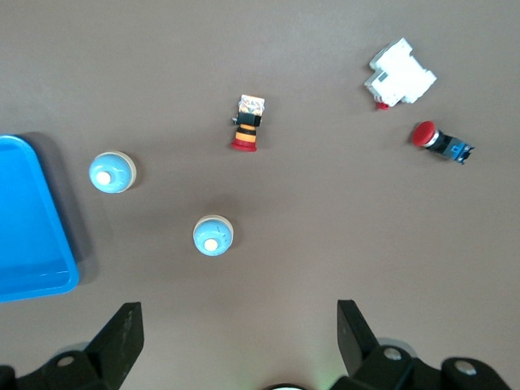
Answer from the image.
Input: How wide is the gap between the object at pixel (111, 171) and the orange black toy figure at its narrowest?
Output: around 14.8 cm
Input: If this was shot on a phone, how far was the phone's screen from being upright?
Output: around 71 degrees
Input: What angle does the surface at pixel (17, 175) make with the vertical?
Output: around 88 degrees
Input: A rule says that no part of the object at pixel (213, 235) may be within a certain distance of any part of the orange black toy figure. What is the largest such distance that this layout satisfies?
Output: around 11.1 cm
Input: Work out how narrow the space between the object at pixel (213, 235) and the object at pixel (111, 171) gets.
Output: around 11.2 cm
